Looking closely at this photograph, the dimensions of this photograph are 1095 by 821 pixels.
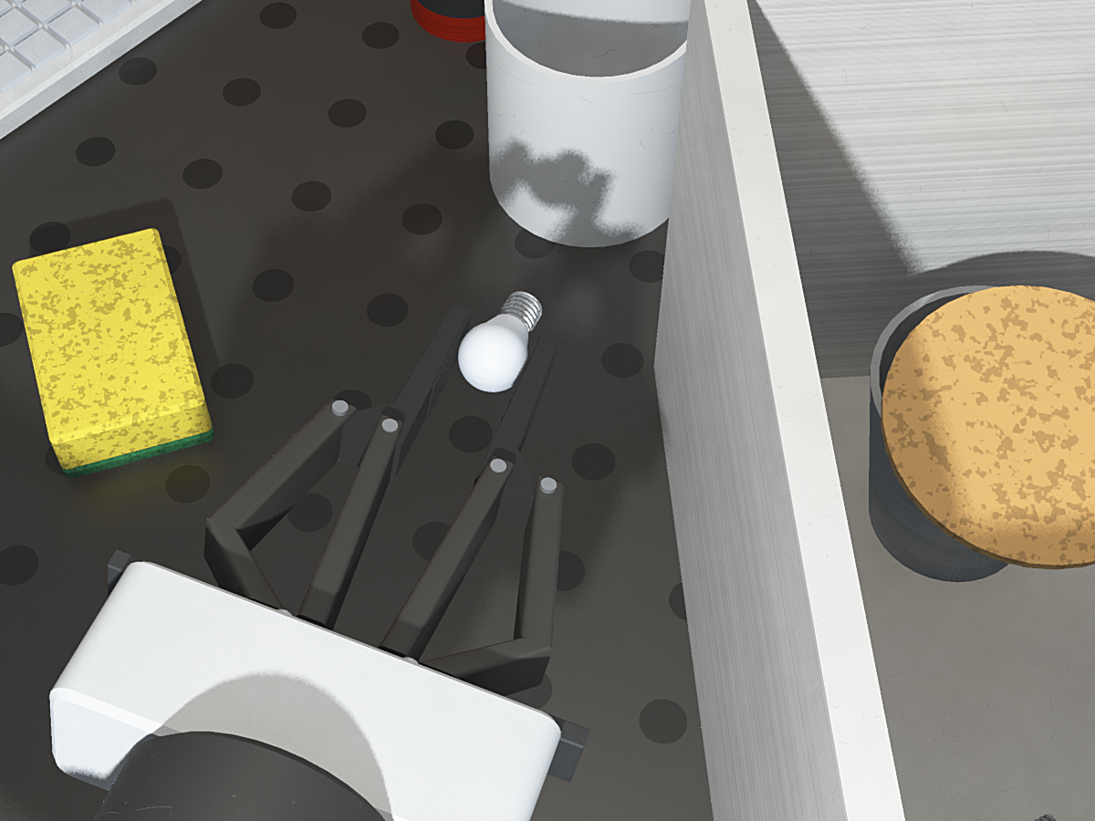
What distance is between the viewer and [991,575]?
665 millimetres

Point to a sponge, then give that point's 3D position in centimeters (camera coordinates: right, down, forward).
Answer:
(110,353), at (-16.8, -2.2, 68.7)

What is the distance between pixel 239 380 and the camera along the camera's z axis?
2.344ft

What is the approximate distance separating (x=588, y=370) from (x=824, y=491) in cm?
29.3

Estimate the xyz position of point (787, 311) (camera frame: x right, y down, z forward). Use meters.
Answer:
(0.062, -0.026, 0.462)

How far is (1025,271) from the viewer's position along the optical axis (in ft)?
2.176

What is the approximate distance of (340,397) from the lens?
710mm

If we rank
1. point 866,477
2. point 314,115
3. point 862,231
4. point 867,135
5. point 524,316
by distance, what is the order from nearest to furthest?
1. point 524,316
2. point 867,135
3. point 862,231
4. point 866,477
5. point 314,115

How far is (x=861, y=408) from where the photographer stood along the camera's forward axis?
0.706 metres

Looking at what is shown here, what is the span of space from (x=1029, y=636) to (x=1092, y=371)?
0.109 m

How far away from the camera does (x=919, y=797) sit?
24.31 inches

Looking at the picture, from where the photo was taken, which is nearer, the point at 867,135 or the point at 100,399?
the point at 867,135

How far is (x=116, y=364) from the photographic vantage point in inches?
26.93

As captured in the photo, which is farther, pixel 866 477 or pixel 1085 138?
pixel 866 477

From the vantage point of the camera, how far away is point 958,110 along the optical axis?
23.07 inches

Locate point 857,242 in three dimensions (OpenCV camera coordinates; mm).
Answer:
(111, -60, 641)

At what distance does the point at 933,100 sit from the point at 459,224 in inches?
9.54

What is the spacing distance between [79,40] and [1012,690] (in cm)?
48.6
